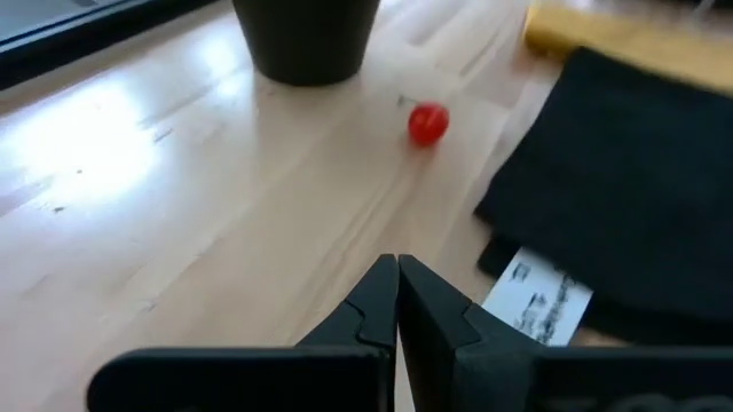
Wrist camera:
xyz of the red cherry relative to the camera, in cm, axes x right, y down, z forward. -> (3.5, -5.1, 21.4)
